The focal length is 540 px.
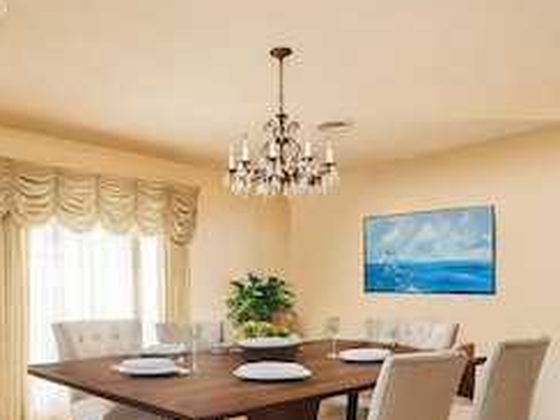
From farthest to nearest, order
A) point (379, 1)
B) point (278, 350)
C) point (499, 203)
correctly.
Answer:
point (499, 203)
point (278, 350)
point (379, 1)

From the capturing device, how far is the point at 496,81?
333cm

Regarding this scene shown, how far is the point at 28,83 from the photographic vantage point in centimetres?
314

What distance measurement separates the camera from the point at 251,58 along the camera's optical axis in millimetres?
2914

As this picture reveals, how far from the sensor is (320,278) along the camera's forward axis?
574cm

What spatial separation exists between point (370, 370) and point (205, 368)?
30.7 inches

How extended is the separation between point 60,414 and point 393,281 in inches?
123

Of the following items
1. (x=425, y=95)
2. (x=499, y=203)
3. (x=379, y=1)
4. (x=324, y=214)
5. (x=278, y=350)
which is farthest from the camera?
(x=324, y=214)

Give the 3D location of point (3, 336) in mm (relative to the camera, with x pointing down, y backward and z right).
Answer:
(911, -3629, -1972)

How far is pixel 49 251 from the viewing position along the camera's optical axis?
4.05 m

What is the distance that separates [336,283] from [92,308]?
8.17 ft

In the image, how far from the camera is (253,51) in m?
2.83

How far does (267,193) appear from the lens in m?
2.97

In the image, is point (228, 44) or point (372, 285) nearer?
point (228, 44)

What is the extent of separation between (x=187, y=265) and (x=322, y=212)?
1.62m

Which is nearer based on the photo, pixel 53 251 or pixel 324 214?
pixel 53 251

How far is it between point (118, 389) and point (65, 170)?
8.37 feet

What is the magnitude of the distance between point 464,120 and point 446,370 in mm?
2640

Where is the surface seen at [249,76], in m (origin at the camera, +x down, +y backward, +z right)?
(-0.71, -3.16, -0.19)

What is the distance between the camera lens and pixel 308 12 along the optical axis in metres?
2.47

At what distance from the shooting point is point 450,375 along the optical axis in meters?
1.84

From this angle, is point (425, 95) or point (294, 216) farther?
point (294, 216)

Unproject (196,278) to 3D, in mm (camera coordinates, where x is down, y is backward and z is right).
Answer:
(695, -5102, -824)
